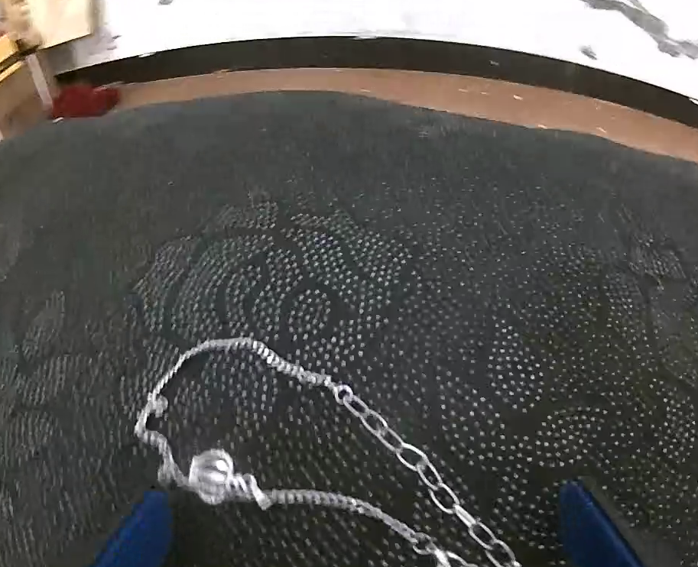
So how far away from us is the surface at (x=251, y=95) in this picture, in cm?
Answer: Roughly 25.0 cm.
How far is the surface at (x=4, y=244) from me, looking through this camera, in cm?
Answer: Roughly 18.1 cm.
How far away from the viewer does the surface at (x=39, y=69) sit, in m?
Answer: Roughly 1.085 m.
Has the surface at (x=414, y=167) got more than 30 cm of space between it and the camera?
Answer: No.
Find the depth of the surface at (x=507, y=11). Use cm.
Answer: Roughly 110.7 cm.
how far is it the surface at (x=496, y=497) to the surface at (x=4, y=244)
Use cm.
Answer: Roughly 22.8 cm.
